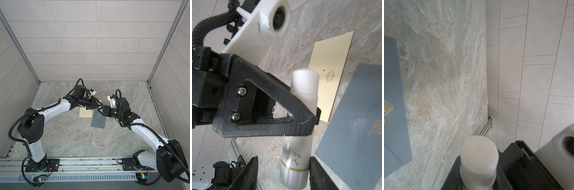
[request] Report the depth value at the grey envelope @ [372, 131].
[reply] 7.5in.
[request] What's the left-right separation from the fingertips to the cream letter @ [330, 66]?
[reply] Right by 5.4in.
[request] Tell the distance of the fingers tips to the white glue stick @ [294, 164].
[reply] 0.7in.
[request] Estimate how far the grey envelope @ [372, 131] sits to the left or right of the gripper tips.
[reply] Right by 6.6in.
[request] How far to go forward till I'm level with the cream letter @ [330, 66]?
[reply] 9.3in.
